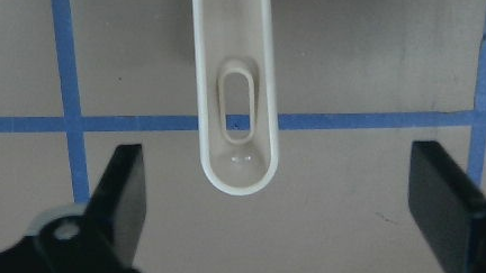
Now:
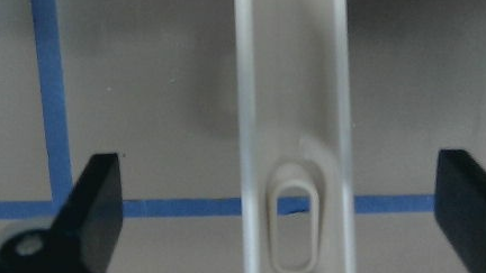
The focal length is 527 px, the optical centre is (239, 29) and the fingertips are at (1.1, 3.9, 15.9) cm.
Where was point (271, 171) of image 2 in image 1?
[220, 64]
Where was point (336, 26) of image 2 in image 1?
out of view
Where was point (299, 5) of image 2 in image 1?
out of view
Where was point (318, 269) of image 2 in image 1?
[256, 138]
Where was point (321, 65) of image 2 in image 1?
out of view
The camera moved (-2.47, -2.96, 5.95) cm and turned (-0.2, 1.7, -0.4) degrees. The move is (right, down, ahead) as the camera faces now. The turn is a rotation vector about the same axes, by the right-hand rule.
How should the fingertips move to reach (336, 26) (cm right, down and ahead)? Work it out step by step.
Match in image 1: out of view, so can't triangulate
Depth ≈ 14.6 cm
Right of the camera = (x - centre x) · depth / focal length = (336 - 239) · 14.6 / 527 = 2.7 cm
Down from the camera = (y - centre y) · depth / focal length = (26 - 29) · 14.6 / 527 = -0.1 cm
From the fingertips = (right, down, depth) - fingertips = (2.7, -0.1, 14.6) - (1.1, 3.9, 15.9) = (1.6, -4.0, -1.3) cm
Would the fingertips close on that exact spot? no
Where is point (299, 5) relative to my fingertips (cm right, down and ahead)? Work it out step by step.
Match in image 1: out of view, so can't triangulate
Depth ≈ 14.8 cm
Right of the camera = (x - centre x) · depth / focal length = (299 - 239) · 14.8 / 527 = 1.7 cm
Down from the camera = (y - centre y) · depth / focal length = (5 - 29) · 14.8 / 527 = -0.7 cm
From the fingertips = (right, down, depth) - fingertips = (1.7, -0.7, 14.8) - (1.1, 3.9, 15.9) = (0.6, -4.6, -1.1) cm
Would the fingertips close on that exact spot? no
